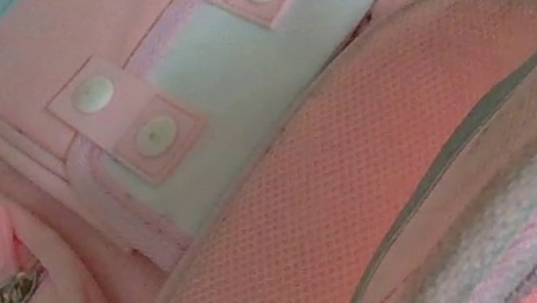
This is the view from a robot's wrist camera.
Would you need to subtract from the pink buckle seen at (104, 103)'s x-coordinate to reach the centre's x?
no
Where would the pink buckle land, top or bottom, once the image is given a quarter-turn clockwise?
top
